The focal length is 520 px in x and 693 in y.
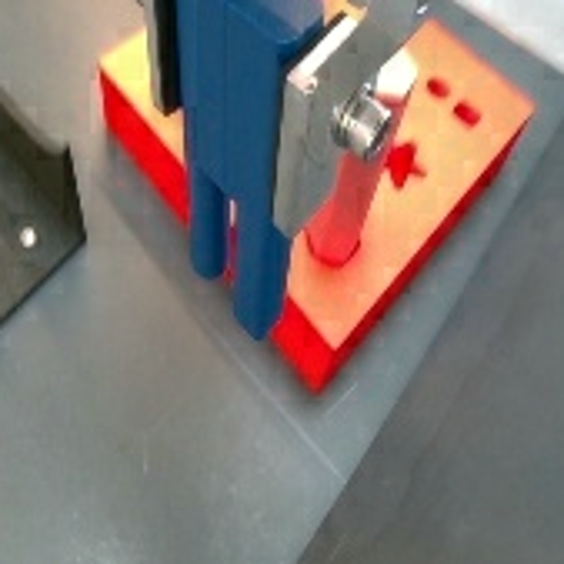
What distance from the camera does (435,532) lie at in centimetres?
26.1

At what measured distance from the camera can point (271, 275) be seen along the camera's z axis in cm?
16.3

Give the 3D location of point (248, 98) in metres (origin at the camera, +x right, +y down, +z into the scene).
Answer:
(-0.008, -0.032, 0.120)

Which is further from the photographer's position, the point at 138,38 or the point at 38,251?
the point at 138,38

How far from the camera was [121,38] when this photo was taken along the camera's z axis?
44.1 centimetres

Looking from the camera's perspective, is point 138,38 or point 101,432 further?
point 138,38

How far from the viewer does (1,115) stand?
0.329 meters

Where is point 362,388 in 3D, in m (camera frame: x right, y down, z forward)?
(0.050, 0.050, 0.344)

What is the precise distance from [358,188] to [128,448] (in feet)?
0.567

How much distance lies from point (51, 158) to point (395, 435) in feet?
0.787

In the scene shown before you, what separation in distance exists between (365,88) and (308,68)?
0.042 ft

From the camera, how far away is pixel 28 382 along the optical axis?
0.307 metres

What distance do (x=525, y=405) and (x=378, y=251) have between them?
9.8cm

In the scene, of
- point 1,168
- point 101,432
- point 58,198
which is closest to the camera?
point 101,432

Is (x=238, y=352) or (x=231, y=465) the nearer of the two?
(x=231, y=465)

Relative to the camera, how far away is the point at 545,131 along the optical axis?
0.470 m

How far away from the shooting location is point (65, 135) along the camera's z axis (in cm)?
38.9

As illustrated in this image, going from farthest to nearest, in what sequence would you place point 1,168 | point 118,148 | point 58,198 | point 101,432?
1. point 118,148
2. point 1,168
3. point 58,198
4. point 101,432

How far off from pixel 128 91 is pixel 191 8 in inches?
9.91

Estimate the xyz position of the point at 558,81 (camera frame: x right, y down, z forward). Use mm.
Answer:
(251, -138, 500)

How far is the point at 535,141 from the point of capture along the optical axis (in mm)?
463

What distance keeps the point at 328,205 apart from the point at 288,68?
181mm

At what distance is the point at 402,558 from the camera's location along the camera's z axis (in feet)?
0.850
